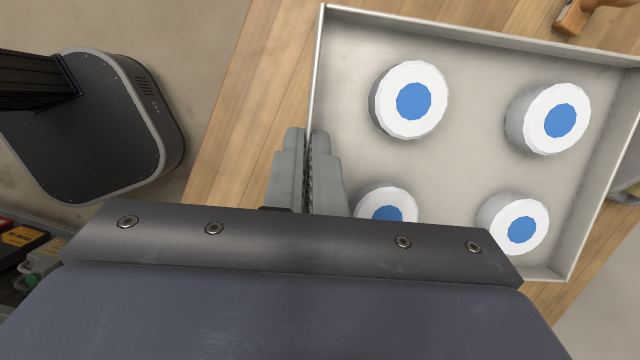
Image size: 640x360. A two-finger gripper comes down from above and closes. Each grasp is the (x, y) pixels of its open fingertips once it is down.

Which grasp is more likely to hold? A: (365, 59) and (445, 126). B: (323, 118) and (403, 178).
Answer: A

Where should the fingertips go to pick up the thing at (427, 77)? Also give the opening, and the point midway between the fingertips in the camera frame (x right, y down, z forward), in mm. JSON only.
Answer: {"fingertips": [[391, 149], [421, 49]], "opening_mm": 58, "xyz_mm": [50, -46, 159]}

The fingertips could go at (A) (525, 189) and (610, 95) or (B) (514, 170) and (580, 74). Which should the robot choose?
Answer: B

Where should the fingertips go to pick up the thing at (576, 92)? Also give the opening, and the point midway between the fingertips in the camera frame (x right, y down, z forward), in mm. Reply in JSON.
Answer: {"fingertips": [[495, 152], [581, 83]], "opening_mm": 64, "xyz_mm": [137, -38, 170]}

